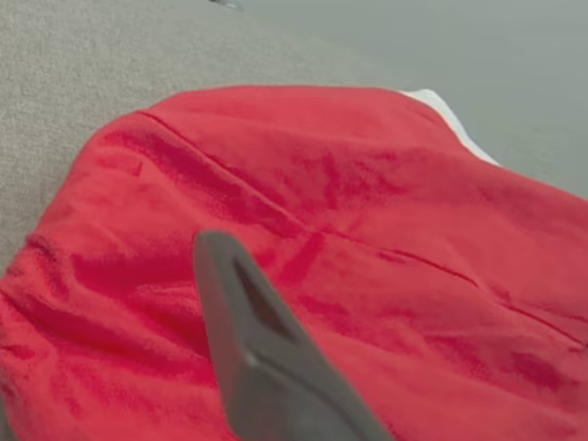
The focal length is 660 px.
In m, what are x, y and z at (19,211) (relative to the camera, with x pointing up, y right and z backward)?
(0.003, -0.086, -0.199)

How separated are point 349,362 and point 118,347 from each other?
0.07m

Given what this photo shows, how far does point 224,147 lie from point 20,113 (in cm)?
8.4

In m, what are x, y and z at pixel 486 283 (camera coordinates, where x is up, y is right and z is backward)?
(-0.020, 0.058, -0.239)

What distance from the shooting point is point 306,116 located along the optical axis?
0.822 ft

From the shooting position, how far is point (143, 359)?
0.549ft

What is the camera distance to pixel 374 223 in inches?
9.38

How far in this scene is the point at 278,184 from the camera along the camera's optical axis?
21.6 centimetres

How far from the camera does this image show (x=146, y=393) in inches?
6.48

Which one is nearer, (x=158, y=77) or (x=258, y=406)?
(x=258, y=406)

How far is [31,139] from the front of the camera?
0.731ft

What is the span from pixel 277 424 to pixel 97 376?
89mm

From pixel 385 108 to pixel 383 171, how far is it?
61 mm

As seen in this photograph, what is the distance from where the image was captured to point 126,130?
184 mm

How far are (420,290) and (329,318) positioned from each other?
1.16 inches

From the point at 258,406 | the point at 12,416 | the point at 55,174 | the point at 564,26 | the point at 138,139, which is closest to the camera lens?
the point at 258,406

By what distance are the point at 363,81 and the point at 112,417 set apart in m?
0.33

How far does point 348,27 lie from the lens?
0.81 meters

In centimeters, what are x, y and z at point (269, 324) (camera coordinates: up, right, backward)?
(-1.4, -0.3, -9.1)

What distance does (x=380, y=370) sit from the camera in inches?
7.83

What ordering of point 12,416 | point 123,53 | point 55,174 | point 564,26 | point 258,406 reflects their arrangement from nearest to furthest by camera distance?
point 258,406
point 12,416
point 55,174
point 123,53
point 564,26
